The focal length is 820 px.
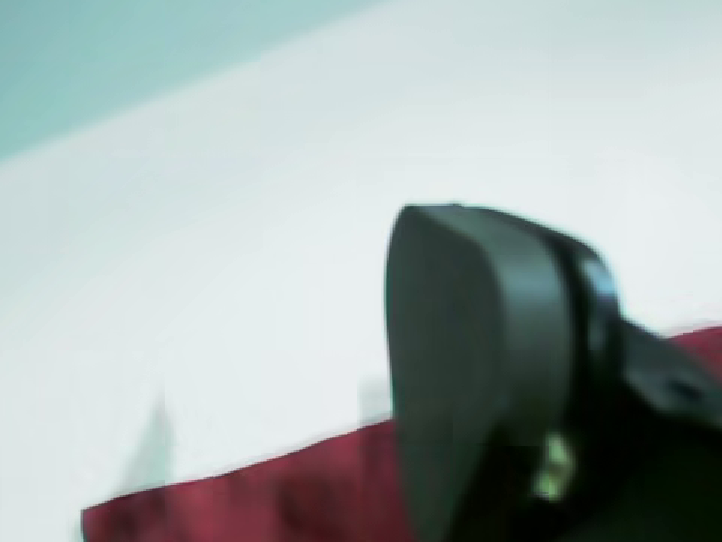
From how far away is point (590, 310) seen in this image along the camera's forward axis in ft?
0.26

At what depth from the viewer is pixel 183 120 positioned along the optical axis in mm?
371

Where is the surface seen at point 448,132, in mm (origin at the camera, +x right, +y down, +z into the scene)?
(31, -52, 331)

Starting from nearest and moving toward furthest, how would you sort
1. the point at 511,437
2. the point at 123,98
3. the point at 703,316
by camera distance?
the point at 511,437 < the point at 703,316 < the point at 123,98

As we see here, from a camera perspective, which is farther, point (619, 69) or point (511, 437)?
point (619, 69)

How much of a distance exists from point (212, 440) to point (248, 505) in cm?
2.8

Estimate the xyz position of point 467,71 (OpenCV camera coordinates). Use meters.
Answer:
(0.039, -0.078, 0.345)

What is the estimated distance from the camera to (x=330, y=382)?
0.930 ft

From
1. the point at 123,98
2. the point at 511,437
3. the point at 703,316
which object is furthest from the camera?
the point at 123,98

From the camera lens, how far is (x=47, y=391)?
0.31 metres

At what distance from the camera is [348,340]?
291 millimetres

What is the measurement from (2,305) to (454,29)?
22.4cm

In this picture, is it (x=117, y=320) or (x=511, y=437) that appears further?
(x=117, y=320)

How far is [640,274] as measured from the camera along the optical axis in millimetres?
283

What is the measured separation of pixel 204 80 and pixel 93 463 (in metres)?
0.19

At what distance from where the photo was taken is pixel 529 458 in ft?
0.26

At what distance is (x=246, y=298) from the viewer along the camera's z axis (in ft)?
1.02

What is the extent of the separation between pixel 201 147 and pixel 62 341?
0.347 feet

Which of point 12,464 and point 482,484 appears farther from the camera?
point 12,464

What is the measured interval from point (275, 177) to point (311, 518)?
14.3 cm

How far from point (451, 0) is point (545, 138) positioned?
0.09 metres

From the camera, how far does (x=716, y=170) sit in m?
0.30

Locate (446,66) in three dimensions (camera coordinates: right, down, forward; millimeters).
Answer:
(32, -81, 349)
